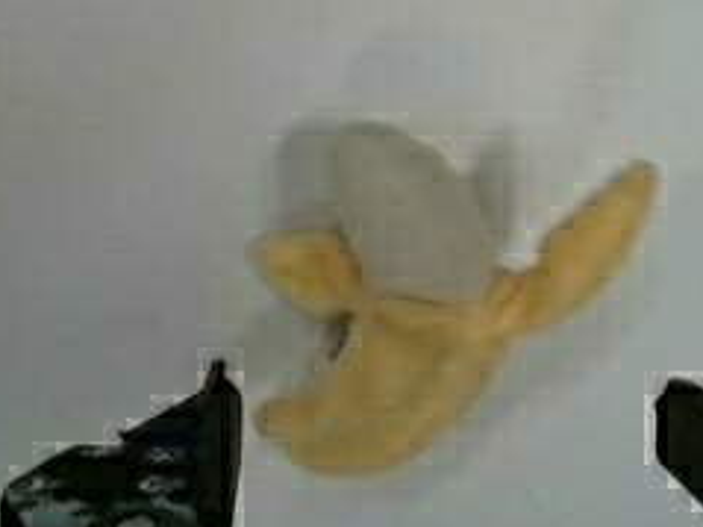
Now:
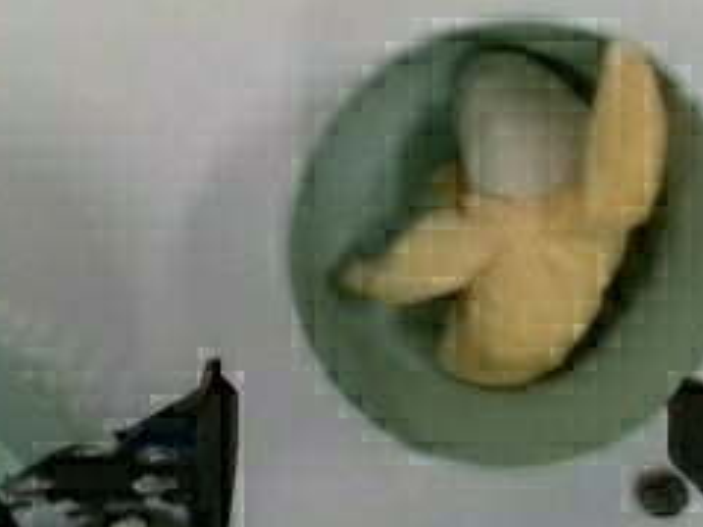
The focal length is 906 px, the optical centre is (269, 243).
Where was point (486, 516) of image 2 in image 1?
out of view
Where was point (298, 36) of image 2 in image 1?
out of view
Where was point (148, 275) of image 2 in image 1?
out of view
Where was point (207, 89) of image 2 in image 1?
out of view
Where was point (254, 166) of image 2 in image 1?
out of view
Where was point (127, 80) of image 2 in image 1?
out of view
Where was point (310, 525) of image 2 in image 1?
out of view
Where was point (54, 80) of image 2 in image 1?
out of view
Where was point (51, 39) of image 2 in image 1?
out of view
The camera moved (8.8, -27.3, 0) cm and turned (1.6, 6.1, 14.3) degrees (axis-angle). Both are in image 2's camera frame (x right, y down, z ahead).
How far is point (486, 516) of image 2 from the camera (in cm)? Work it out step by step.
In image 1: out of view, so can't triangulate
Depth ~ 29.3 cm
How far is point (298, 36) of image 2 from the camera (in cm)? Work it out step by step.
In image 1: out of view, so can't triangulate
Depth ~ 30.7 cm
